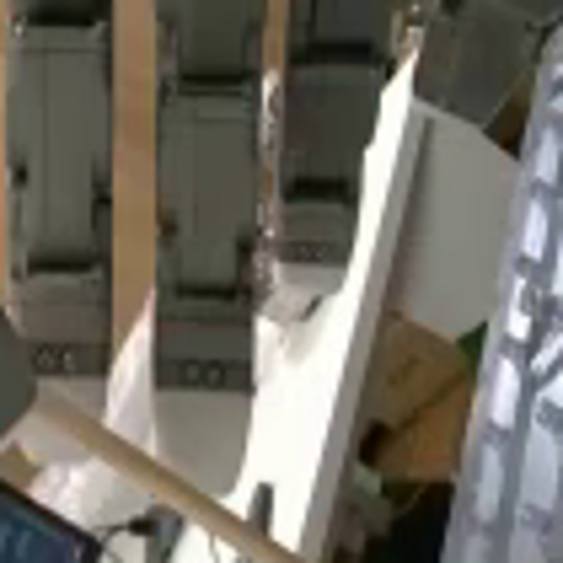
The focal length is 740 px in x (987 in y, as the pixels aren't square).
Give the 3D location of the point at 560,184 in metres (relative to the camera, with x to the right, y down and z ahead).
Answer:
(0.099, -0.026, 0.285)

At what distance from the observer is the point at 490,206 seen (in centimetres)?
71.2

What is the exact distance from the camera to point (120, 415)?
36.24 inches

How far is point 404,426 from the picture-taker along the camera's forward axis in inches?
80.08

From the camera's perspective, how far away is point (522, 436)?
0.813 feet

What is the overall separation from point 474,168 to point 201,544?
1.259 feet

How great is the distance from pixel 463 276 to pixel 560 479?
0.47m

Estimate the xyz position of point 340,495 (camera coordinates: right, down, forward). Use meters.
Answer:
(0.043, 0.124, 0.571)

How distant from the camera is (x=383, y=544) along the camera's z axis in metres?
0.97

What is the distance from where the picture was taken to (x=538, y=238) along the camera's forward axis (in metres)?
0.28

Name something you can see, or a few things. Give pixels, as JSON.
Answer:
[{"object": "pale wooden chopstick", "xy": [265, 549]}]

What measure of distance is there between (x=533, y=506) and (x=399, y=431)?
1848mm

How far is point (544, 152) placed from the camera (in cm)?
30.3

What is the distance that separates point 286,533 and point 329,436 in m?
0.06

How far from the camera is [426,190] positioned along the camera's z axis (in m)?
0.68
